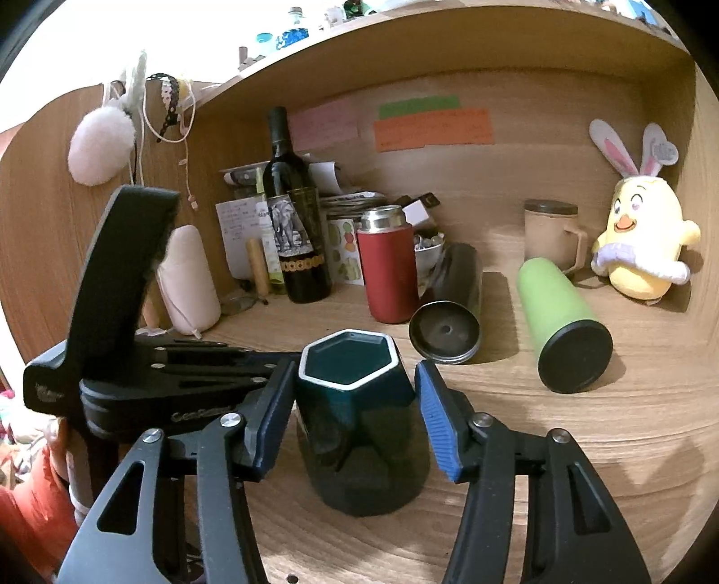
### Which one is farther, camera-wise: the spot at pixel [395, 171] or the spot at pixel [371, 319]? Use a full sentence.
Looking at the spot at pixel [395, 171] and the spot at pixel [371, 319], the one further back is the spot at pixel [395, 171].

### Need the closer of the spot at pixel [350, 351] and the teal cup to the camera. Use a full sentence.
Between the spot at pixel [350, 351] and the teal cup, the one closer to the camera is the teal cup.

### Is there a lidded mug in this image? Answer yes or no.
Yes

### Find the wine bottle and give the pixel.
[295, 234]

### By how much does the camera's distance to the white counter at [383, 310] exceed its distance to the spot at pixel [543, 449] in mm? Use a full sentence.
I can't see the white counter here.

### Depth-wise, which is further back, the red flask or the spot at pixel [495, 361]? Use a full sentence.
In this photo, of the red flask and the spot at pixel [495, 361], the more distant one is the red flask.

